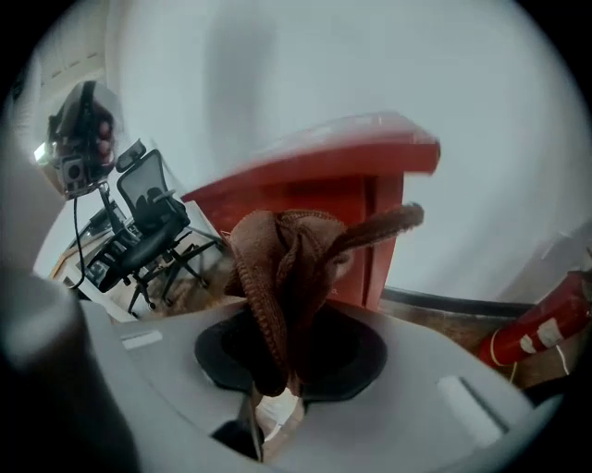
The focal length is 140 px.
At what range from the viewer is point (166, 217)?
27.88 inches

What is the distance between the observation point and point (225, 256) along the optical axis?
3.113 feet

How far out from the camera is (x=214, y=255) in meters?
0.993

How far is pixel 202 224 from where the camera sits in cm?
105.6

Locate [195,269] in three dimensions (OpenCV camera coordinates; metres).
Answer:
(-0.774, 0.270, 0.923)

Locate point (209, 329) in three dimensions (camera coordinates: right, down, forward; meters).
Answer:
(-0.044, 0.048, 0.056)

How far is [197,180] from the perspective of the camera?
58.0 cm

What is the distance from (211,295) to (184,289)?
292 millimetres

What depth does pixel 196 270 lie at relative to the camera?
35.78 inches

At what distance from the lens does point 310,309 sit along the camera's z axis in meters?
0.080

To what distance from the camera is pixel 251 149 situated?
0.312 metres

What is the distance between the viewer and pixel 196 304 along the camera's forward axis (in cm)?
67.1

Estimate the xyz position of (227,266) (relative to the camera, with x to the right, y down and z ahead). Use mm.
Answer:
(-462, 216, 864)
